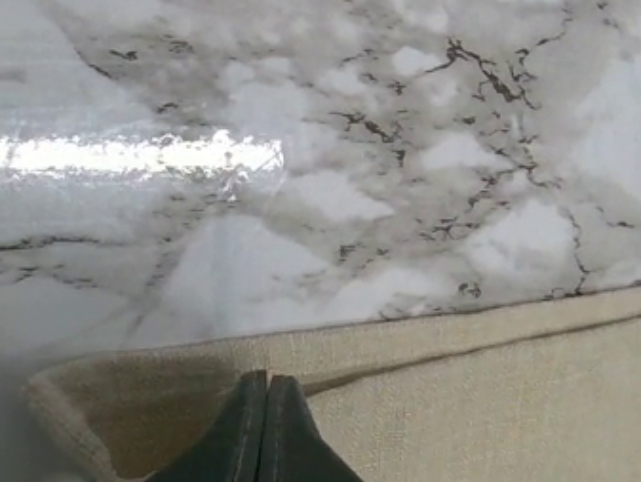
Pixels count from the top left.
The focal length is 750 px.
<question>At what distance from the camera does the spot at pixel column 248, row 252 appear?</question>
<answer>0.155 meters</answer>
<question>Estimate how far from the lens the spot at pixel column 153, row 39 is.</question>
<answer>0.137 meters</answer>
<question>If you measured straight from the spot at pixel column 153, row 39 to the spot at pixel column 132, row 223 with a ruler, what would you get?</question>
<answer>0.034 meters</answer>
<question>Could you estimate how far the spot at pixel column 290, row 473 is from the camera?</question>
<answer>0.090 meters</answer>
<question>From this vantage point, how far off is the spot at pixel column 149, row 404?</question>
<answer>0.145 meters</answer>
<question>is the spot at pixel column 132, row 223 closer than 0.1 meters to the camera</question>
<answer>no</answer>
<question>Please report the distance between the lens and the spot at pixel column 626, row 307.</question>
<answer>0.239 meters</answer>
